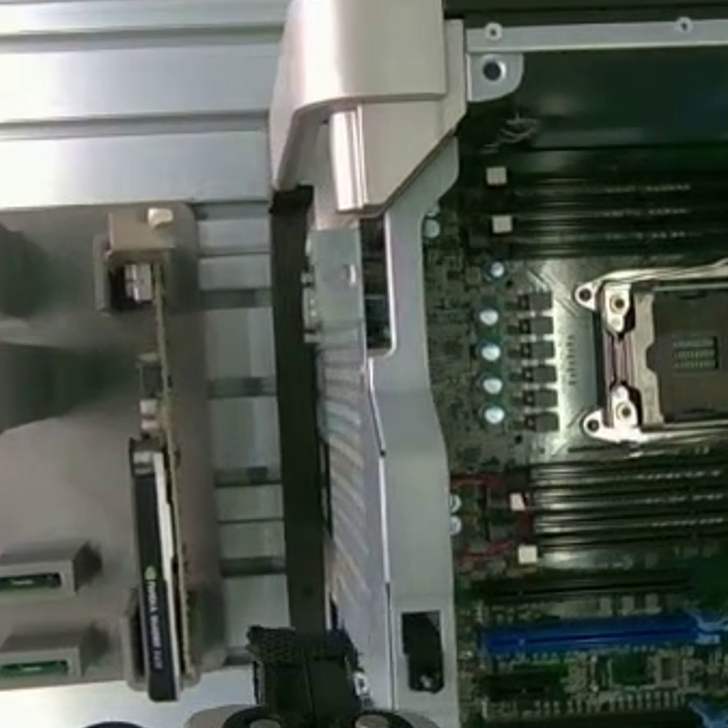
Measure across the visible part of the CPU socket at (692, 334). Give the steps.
Physical size ≈ 7.4 cm
Opposite edges: (689, 268), (698, 440)
Size in the image = sqrt((698 - 689)^2 + (440 - 268)^2) = 172 px
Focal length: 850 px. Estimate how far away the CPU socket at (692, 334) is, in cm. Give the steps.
Depth = focal length * physical size / size in the image = 850 * 7.4 / 172 = 36.6 cm
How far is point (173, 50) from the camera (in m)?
0.384
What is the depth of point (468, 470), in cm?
36.1
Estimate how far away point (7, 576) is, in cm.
35.0
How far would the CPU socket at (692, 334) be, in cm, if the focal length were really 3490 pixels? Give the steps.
Depth = focal length * physical size / size in the image = 3490 * 7.4 / 172 = 150.2 cm
